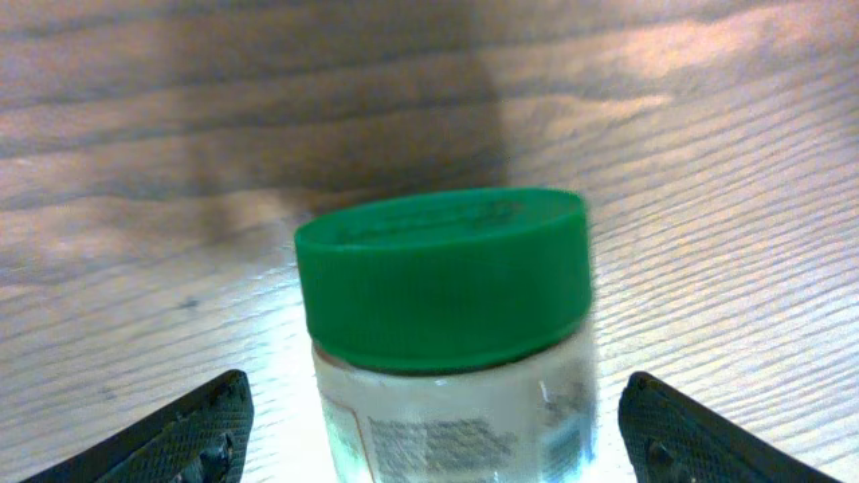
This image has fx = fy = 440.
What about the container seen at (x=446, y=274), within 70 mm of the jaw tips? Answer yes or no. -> yes
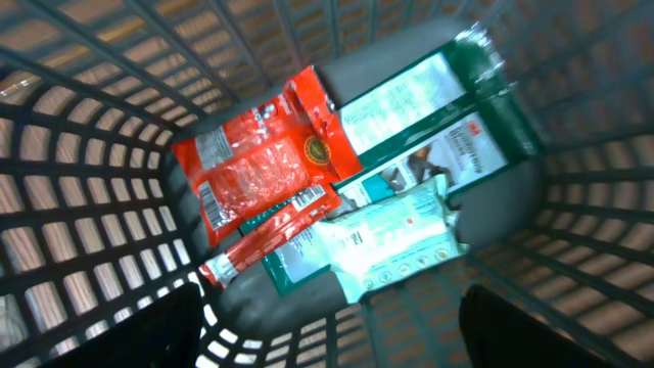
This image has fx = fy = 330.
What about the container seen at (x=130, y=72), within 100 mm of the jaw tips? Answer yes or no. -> no
